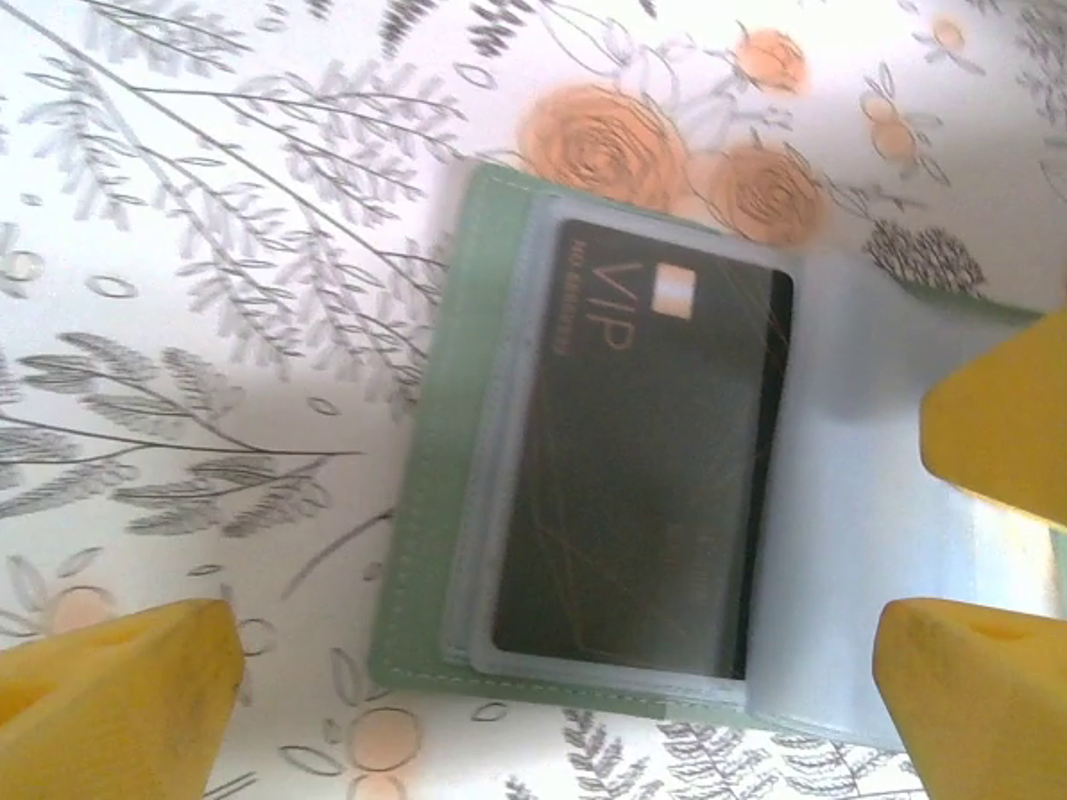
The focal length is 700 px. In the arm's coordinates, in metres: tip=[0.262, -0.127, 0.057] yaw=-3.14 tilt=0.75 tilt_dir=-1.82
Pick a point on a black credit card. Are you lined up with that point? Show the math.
Black credit card: at (629, 548)
Where the gripper would land if lowered vertically: (535, 610)
Gap right in the image ≈ 0.018 m
Gap up in the image ≈ 0.011 m
Image right, in the arm's axes = (cos(yaw), sin(yaw)) = (cos(-3.14), sin(-3.14)) = (-1.000, -0.002)
Image up, in the arm's axes = (-sin(yaw), cos(yaw)) = (0.002, -1.000)
Move = gap right × image right + gap up × image up = 0.018 × (-1.000, -0.002) + 0.011 × (0.002, -1.000) = (-0.018, -0.011) m
Goal = tip + move = (0.262, -0.127) + (-0.018, -0.011) = (0.244, -0.138) m
Length of the move = √((-0.018)² + (-0.011)²) = 0.021 m
Lined up (within 0.02 m)? 0.021 ≥ 0.02, so no
